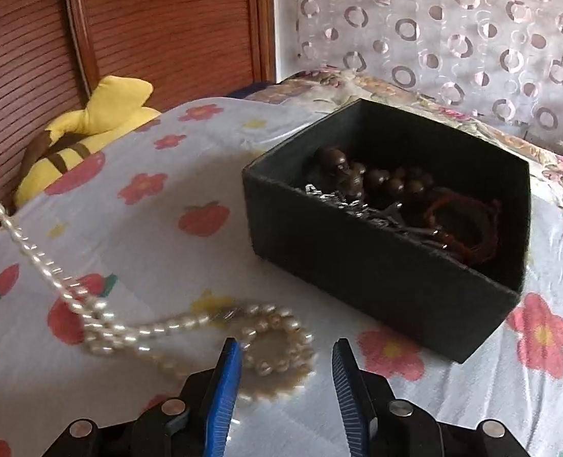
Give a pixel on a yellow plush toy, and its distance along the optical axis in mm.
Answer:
(95, 130), 549 mm

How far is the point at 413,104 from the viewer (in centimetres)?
110.0

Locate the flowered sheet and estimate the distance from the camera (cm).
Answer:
[135,243], 19.5 cm

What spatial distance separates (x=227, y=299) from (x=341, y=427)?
85 mm

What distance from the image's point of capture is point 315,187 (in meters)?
0.183

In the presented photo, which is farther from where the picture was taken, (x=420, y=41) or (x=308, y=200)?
(x=420, y=41)

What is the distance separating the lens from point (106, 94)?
50.8 cm

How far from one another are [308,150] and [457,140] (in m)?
0.102

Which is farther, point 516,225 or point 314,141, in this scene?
point 314,141

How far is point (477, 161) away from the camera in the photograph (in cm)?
17.8

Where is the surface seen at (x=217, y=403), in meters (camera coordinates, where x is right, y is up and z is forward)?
(-0.017, -0.045, 0.072)

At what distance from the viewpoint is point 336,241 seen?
0.423 feet

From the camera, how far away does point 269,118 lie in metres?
0.325

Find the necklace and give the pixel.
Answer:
(96,324)

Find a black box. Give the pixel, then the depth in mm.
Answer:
(381,258), 118 mm

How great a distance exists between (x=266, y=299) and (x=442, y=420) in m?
0.105

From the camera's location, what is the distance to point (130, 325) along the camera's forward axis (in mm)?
148

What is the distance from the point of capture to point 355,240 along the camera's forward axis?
0.400 feet

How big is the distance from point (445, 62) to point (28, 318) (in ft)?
6.781

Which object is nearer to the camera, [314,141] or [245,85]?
[314,141]

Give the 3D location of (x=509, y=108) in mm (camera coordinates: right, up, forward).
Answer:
(1338, 776, 1423)
